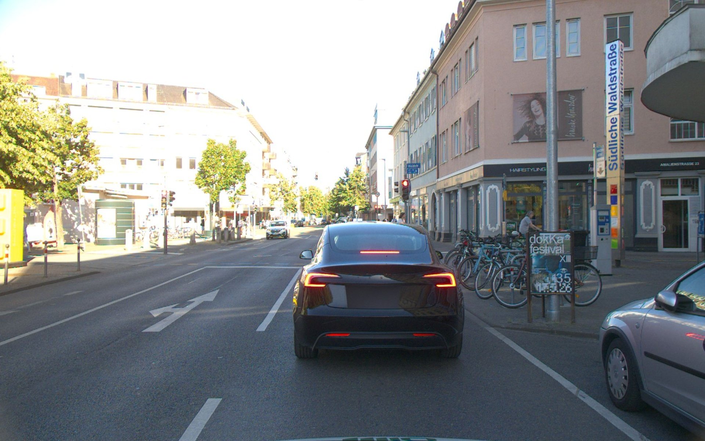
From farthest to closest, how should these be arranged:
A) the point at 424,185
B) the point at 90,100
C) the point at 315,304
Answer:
1. the point at 90,100
2. the point at 424,185
3. the point at 315,304

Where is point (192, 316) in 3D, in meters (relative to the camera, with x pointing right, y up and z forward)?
(-2.58, -1.49, 9.26)

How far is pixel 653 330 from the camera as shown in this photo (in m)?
4.46

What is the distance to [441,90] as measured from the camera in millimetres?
38925

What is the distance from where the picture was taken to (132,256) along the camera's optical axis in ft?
88.9

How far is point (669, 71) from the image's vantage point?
9.46 m

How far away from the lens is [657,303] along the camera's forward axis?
4.49 m

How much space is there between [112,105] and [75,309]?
243 ft

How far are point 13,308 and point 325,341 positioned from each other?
8.34 m

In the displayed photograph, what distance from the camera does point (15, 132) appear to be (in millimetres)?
20831

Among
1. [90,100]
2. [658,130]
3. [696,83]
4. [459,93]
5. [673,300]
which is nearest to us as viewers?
[673,300]

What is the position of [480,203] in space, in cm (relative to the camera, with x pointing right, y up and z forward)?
(577, 62, 2790)

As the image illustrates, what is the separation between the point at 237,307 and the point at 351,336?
508 centimetres

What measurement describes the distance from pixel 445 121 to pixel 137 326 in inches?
1212

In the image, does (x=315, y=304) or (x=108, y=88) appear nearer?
(x=315, y=304)

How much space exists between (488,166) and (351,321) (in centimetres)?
2268

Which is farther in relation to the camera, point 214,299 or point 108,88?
point 108,88

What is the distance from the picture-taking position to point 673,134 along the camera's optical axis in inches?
990

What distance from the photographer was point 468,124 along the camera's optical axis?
30.7m

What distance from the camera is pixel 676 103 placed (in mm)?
12384

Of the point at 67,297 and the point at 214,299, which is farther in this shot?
the point at 67,297

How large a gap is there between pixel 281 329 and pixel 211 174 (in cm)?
3685

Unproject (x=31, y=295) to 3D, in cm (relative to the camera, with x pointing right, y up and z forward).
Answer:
(-745, -170, 1350)
